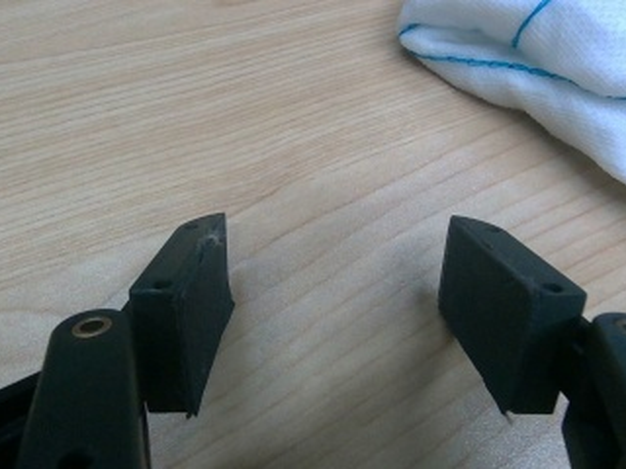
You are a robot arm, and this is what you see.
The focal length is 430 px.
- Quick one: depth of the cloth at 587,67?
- The cloth at 587,67 appears at a camera distance of 11.4 cm.
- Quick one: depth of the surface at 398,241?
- The surface at 398,241 appears at a camera distance of 11.8 cm.
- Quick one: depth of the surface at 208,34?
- The surface at 208,34 appears at a camera distance of 15.7 cm.
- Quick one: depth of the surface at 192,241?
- The surface at 192,241 appears at a camera distance of 8.3 cm.
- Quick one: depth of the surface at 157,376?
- The surface at 157,376 appears at a camera distance of 6.9 cm.
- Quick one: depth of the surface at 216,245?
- The surface at 216,245 appears at a camera distance of 8.8 cm.
